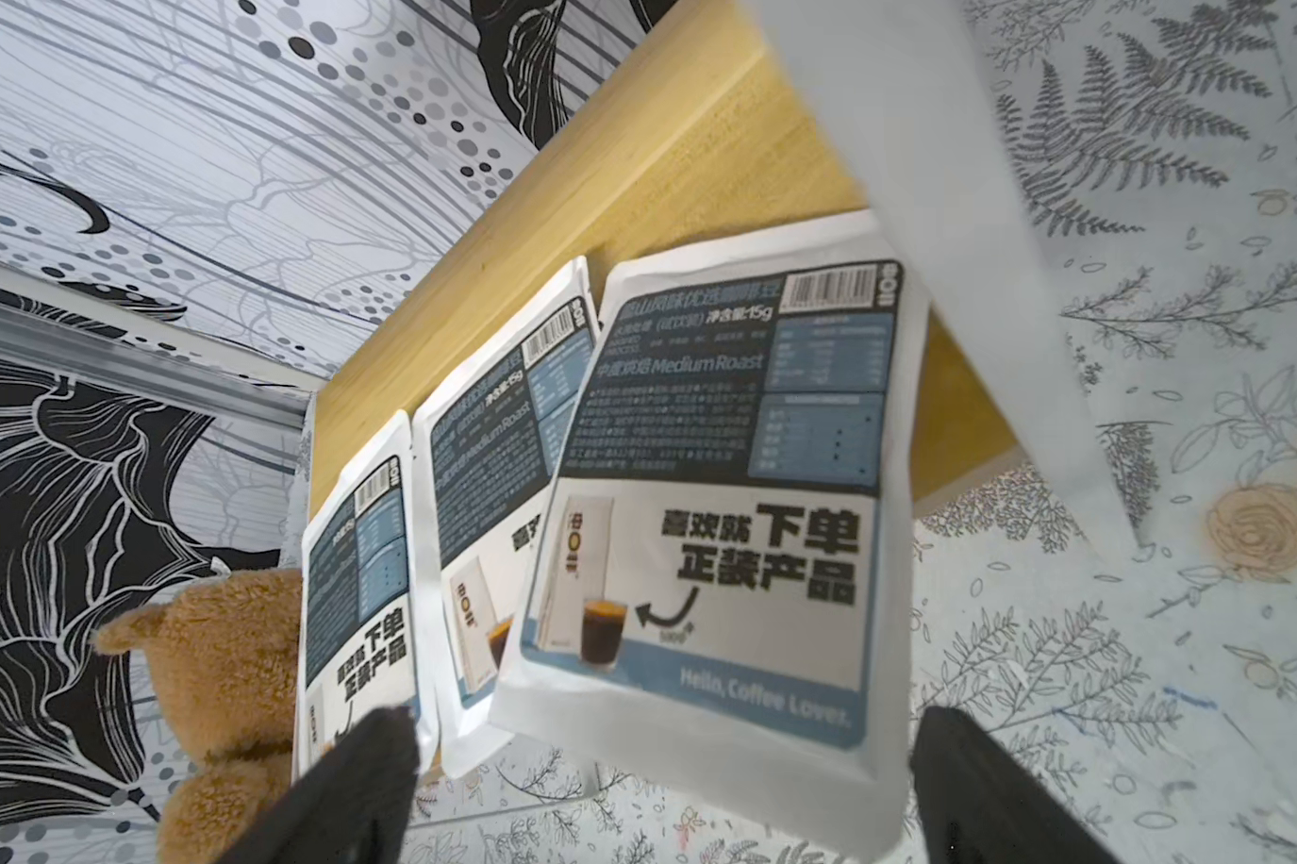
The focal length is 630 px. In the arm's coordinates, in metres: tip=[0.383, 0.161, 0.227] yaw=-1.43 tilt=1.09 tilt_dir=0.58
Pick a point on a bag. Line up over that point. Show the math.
Bag: pixel (719, 532)
Going straight down, the gripper lands at: (1021, 736)
Gap right in the picture ≈ -0.009 m
Gap up in the picture ≈ 0.037 m
Picture right, in the arm's axes = (cos(yaw), sin(yaw)) = (cos(-1.43), sin(-1.43)) = (0.140, -0.990)
Picture up, in the arm's axes = (-sin(yaw), cos(yaw)) = (0.990, 0.140)
Move = gap right × picture right + gap up × picture up = -0.009 × (0.140, -0.990) + 0.037 × (0.990, 0.140) = (0.035, 0.014) m
Goal = tip + move = (0.383, 0.161) + (0.035, 0.014) = (0.418, 0.175) m
Distance to move = √(0.035² + 0.014²) = 0.038 m
Lined up to begin with (within 0.02 m)? 0.038 ≥ 0.02, so no
